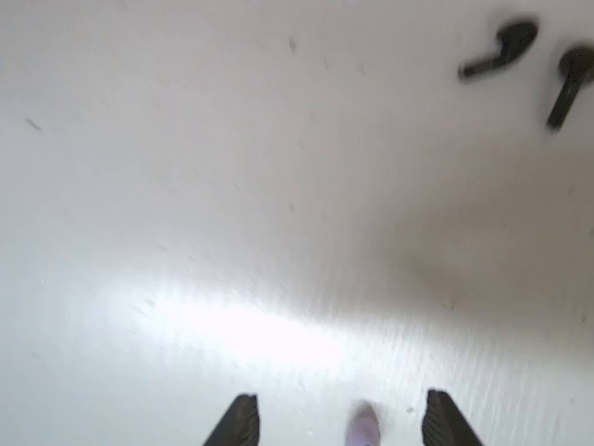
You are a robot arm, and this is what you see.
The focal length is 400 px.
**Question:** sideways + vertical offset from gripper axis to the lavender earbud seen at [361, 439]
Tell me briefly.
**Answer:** Move 0.9 cm to the right and 7.7 cm down.

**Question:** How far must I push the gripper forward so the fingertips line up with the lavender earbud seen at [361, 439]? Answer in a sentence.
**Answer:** The lavender earbud seen at [361, 439] lies ahead of the gripper tips, along the gripper axis, by 4.4 cm.

